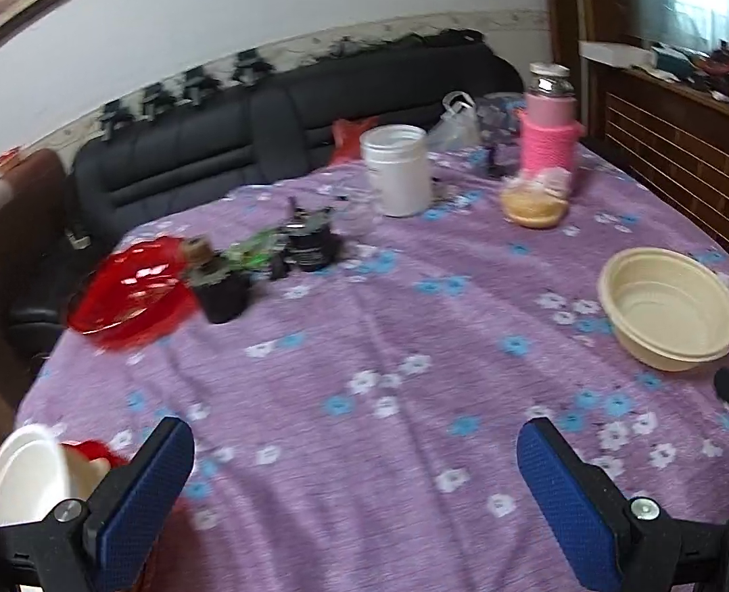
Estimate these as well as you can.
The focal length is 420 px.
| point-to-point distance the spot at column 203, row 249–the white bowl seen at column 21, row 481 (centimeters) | 29.7 |
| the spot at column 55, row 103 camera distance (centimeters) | 132.8 |
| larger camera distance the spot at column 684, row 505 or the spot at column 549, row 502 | spot at column 684, row 505 |
